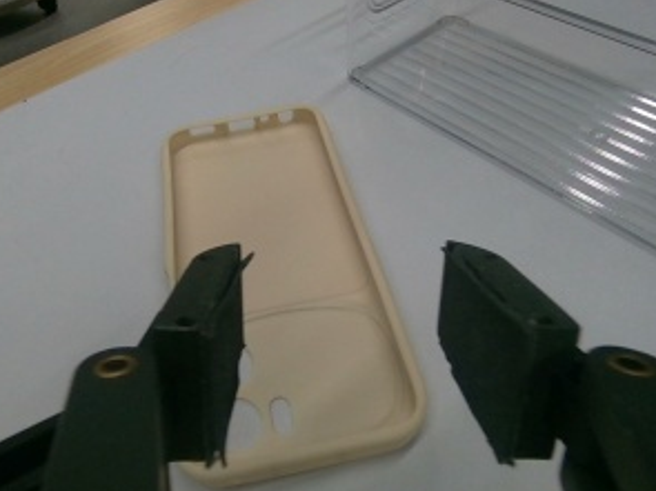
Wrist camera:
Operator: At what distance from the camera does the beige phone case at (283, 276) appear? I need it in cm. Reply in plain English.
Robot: From the viewpoint of this photo, the beige phone case at (283, 276) is 18.9 cm away.
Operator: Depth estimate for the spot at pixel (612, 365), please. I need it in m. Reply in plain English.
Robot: The z-distance from the camera to the spot at pixel (612, 365) is 0.069 m.
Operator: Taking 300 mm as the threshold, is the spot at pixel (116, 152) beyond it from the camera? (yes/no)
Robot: No
